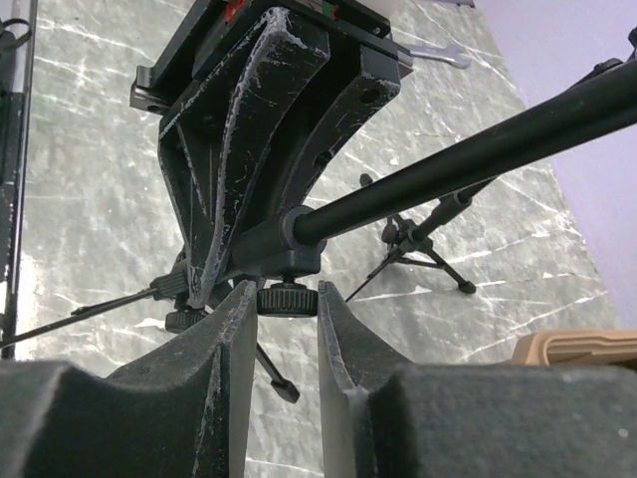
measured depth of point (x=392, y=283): 20.0in
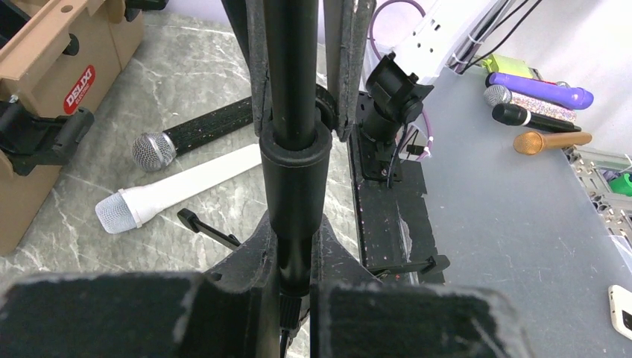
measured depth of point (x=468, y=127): 25.9in
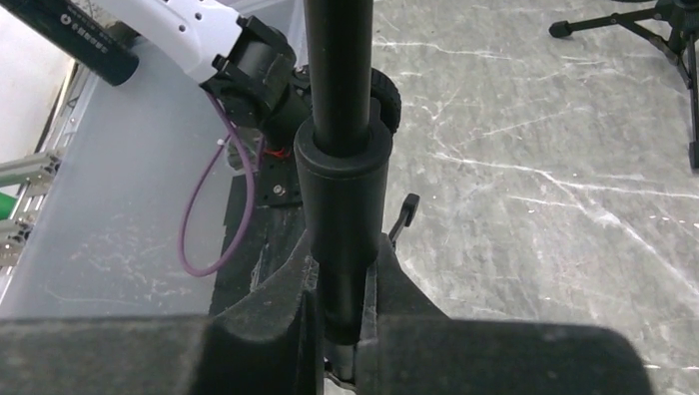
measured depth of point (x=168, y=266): 20.6in
